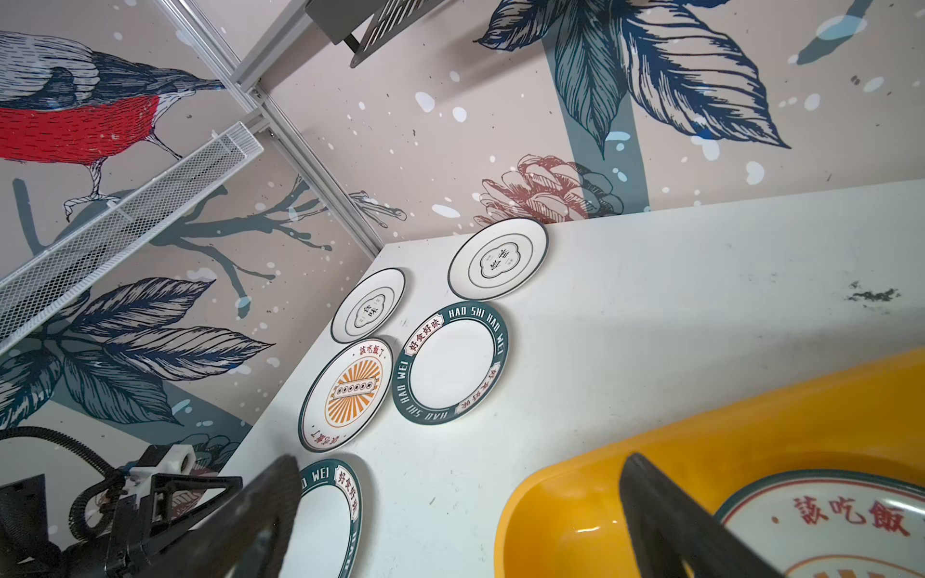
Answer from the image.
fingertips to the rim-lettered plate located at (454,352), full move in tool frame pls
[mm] left: 11, down: 198, forward: 312
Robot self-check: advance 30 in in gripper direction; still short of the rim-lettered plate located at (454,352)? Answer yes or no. No.
